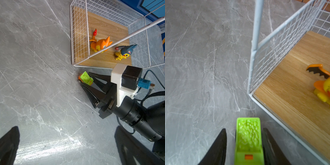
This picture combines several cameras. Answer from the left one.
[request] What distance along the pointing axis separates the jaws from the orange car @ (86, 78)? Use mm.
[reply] 199 millimetres.
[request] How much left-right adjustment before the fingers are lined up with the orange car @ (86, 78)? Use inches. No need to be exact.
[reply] For the orange car @ (86, 78): 2 inches to the right.
